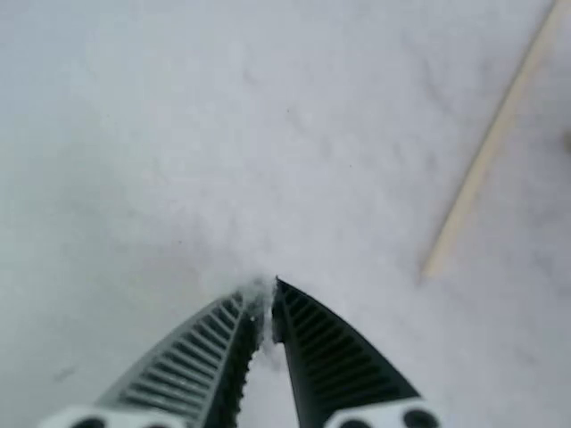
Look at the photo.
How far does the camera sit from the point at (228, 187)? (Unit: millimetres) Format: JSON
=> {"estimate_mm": 189}
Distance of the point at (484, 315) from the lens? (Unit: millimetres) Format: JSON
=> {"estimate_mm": 158}
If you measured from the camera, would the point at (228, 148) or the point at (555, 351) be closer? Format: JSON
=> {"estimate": "point at (555, 351)"}
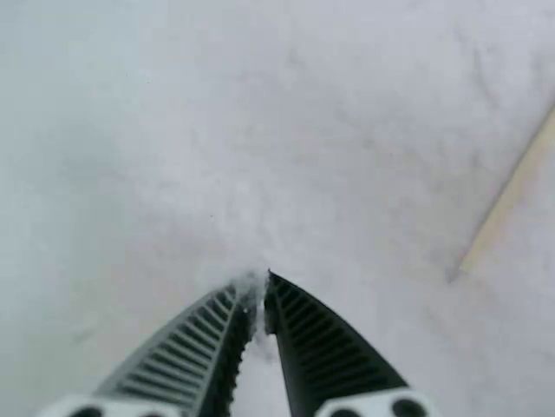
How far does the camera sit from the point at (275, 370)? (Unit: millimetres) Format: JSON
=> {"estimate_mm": 165}
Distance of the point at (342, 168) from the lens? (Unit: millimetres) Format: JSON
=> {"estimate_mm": 174}
